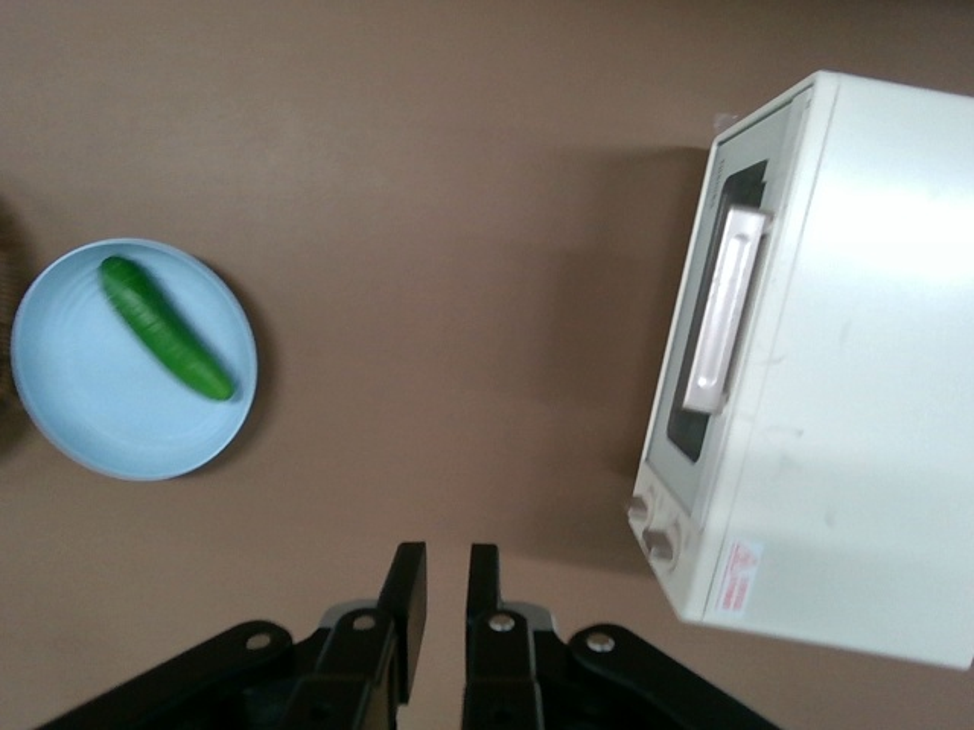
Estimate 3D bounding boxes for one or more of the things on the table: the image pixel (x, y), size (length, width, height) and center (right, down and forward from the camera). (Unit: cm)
1. light blue plate: [82, 377], [22.1, 21.8, 2.9], [-33.2, -0.3, 56.1] cm

